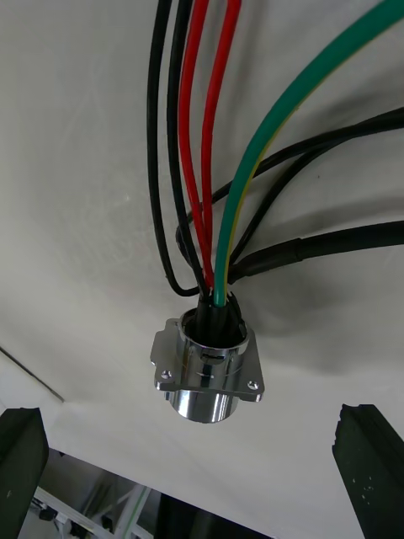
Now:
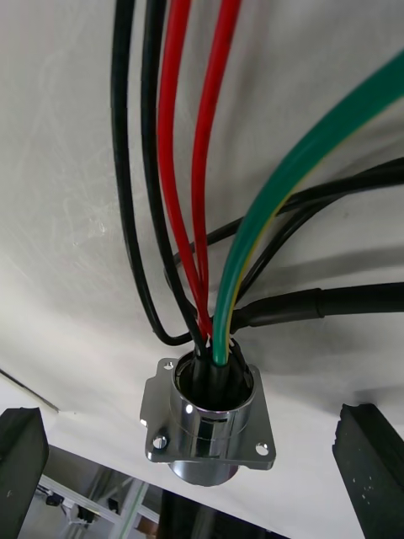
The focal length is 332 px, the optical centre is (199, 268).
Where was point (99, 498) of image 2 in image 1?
[93, 515]
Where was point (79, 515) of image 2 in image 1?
[72, 532]
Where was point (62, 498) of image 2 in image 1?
[56, 512]
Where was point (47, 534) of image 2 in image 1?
out of view
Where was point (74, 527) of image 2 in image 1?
out of view
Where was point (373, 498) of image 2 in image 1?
on the gripper
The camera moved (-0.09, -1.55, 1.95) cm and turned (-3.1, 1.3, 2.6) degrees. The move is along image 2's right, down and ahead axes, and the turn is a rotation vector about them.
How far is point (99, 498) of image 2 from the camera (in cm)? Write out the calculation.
Match in image 1: (93, 515)
Lens distortion: too large to triangulate
Estimated depth ~ 263.1 cm
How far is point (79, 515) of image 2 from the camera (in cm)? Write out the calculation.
Match in image 1: (72, 532)
Lens distortion: too large to triangulate
Estimated depth ~ 254.4 cm
